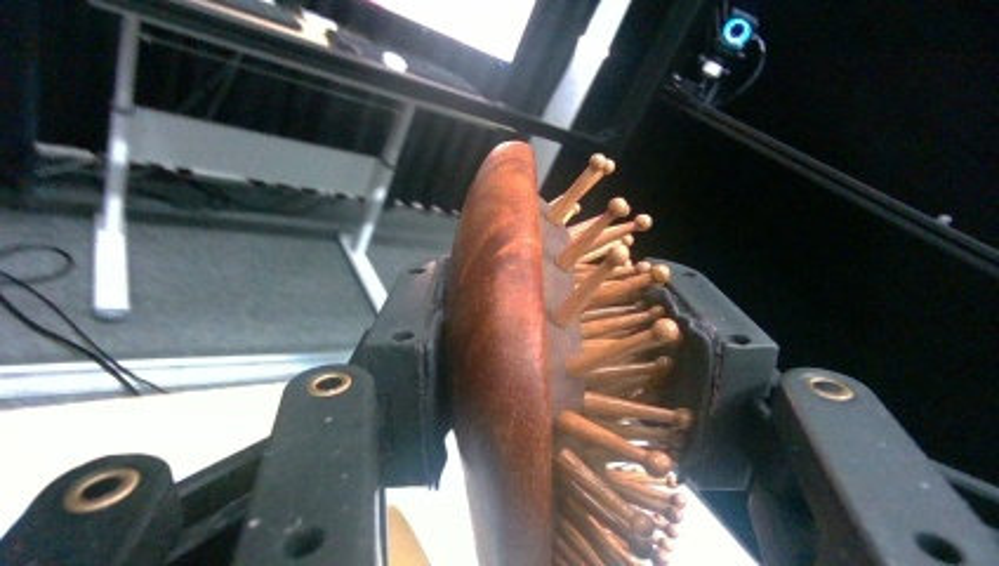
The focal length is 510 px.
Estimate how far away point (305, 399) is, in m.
0.068
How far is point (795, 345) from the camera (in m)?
1.094
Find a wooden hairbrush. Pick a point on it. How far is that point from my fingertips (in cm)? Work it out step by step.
Where the fingertips would meet: at (543, 317), depth ~ 11.4 cm
Wooden hairbrush: at (514, 305), depth ~ 7.8 cm
Ahead = object depth - fingertip depth = 7.8 - 11.4 = -3.6 cm
Right of the fingertips ~ -0.7 cm
Down from the fingertips ~ -0.4 cm
Straight-line distance = sqrt(ahead**2 + right**2 + down**2) = sqrt((-3.6)**2 + (-0.7)**2 + (-0.4)**2) = 3.7 cm
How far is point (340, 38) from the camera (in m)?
1.211
